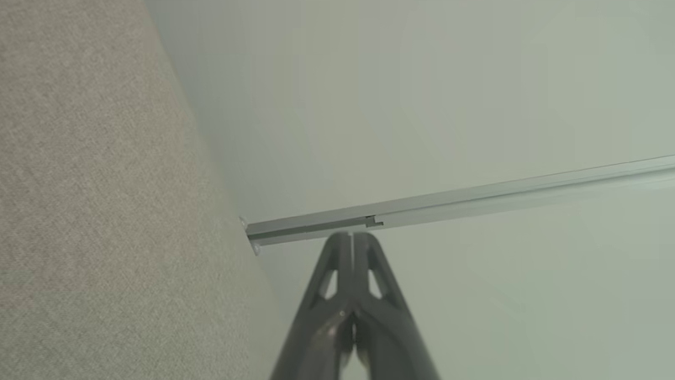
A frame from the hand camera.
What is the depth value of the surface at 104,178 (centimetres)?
23.3 centimetres
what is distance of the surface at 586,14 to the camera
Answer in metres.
0.471 metres
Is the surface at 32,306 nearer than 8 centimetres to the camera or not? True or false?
false
